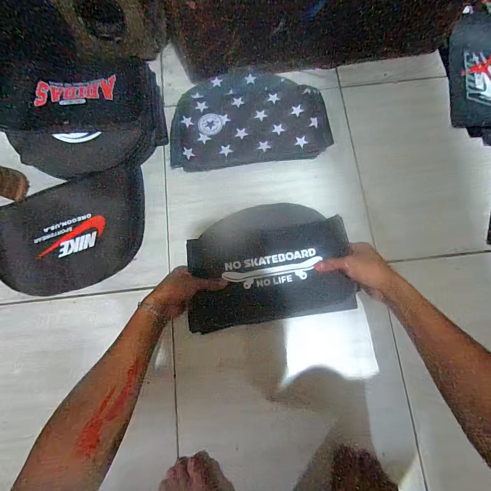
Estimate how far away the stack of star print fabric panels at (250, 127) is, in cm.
59.0
